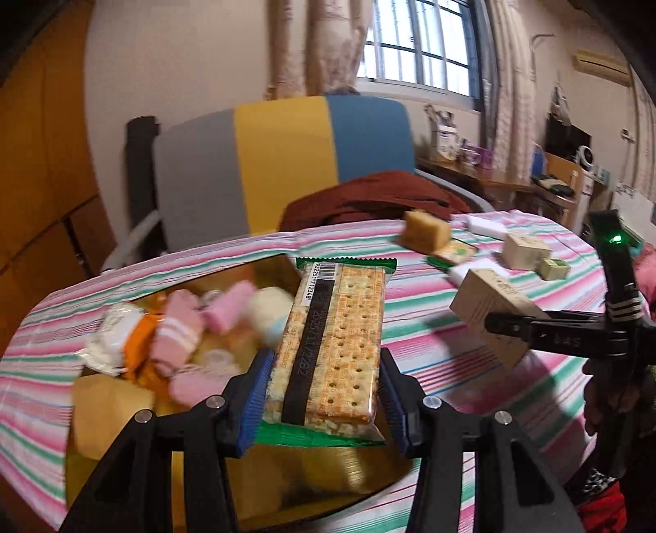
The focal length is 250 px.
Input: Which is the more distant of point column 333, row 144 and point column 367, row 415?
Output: point column 333, row 144
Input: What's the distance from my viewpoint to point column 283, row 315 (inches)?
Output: 9.1
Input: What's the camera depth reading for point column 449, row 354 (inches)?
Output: 9.0
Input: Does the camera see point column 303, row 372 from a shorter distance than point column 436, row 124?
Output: yes
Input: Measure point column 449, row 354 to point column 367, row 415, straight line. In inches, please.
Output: 7.2
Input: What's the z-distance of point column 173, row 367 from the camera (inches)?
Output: 8.2
